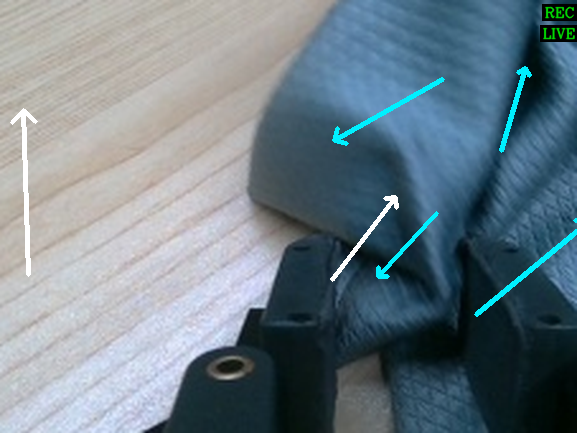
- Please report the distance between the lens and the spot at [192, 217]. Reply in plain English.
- I'd say 13.1 centimetres.
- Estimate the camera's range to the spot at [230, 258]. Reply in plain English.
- Its depth is about 12.4 centimetres.
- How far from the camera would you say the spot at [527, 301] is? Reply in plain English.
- The depth is 7.1 centimetres.
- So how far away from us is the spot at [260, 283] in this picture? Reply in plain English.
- Looks like 11.9 centimetres.
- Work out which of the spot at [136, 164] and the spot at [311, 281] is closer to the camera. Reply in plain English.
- It's the spot at [311, 281].
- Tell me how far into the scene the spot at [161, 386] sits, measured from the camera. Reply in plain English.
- Close to 10.8 centimetres.
